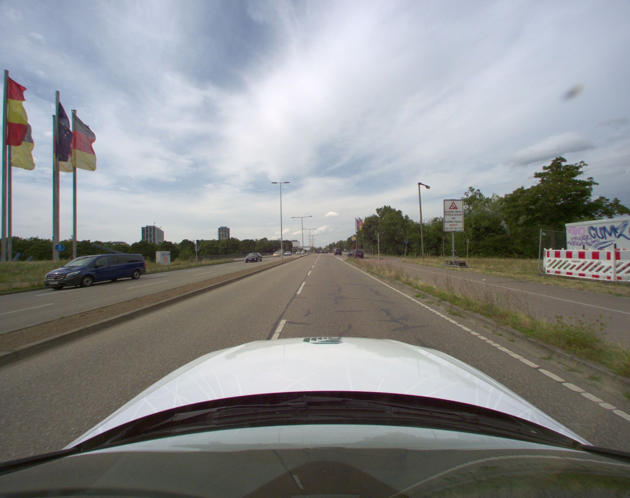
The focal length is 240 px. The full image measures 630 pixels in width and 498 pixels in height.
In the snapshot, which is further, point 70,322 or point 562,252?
point 562,252

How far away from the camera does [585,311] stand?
4.83 meters

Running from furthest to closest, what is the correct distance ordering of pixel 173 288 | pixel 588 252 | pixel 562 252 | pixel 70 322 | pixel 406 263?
1. pixel 406 263
2. pixel 173 288
3. pixel 562 252
4. pixel 588 252
5. pixel 70 322

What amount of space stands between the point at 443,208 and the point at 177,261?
3525 cm

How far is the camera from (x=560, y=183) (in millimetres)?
22460

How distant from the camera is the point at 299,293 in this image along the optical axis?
8.40 metres

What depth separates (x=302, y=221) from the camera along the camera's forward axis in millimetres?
63747

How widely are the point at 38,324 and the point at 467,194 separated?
56764 millimetres

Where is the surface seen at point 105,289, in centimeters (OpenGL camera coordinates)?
(-1053, -205, -1157)

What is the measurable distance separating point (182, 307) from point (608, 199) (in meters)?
37.3

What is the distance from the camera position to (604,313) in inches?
184

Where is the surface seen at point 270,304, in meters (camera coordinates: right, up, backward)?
(-1.41, -1.61, -6.82)

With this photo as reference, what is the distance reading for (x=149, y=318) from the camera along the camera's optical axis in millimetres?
5563

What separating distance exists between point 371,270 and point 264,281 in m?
6.74

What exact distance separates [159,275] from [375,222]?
39263 millimetres

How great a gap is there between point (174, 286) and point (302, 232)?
52810mm

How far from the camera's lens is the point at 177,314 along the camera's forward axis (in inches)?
231

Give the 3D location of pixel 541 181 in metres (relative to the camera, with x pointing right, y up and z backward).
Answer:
(24.78, 7.32, -26.32)

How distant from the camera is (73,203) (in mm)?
28969

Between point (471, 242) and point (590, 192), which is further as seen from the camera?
point (471, 242)

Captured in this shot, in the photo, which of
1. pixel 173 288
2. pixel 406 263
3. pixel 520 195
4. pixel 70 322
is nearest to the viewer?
pixel 70 322

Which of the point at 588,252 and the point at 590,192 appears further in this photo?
the point at 590,192

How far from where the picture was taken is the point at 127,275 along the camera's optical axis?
16.3 meters
